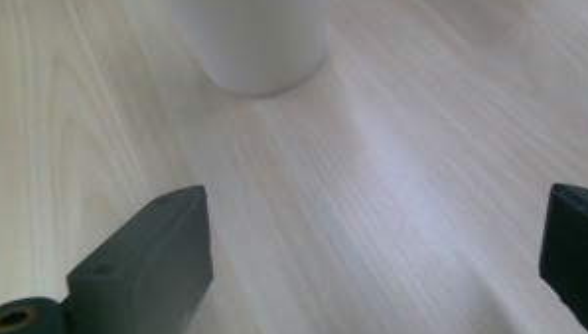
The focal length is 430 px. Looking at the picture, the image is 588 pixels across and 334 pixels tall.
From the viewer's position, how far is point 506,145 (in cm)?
14.6

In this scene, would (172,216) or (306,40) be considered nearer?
(172,216)

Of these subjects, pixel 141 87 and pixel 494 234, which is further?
pixel 141 87

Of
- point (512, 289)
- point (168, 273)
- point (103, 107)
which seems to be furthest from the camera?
point (103, 107)

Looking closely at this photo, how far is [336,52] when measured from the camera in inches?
7.24

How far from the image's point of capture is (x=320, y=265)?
13.6 centimetres

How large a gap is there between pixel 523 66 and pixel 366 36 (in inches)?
2.60

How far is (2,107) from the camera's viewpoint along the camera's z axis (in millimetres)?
200

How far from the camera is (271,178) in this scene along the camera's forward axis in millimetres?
156

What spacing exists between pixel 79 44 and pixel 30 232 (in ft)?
0.319

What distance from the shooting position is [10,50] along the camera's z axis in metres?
0.221

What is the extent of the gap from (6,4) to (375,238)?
23.3 cm

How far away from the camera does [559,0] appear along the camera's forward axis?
17.7cm

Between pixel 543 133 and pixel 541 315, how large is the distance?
0.213ft

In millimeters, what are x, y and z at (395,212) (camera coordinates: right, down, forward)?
(34, 15, 141)

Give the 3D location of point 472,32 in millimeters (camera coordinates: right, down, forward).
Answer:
(76, -57, 177)

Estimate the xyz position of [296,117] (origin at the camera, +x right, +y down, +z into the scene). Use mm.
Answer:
(2, -19, 169)

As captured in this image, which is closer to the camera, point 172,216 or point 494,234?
point 172,216

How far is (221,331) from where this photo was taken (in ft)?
0.428

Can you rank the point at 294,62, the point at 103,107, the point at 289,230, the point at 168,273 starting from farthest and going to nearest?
the point at 103,107
the point at 294,62
the point at 289,230
the point at 168,273

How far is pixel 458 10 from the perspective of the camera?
18.5 centimetres

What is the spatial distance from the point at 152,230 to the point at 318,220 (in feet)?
0.240

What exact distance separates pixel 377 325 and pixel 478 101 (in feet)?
0.300
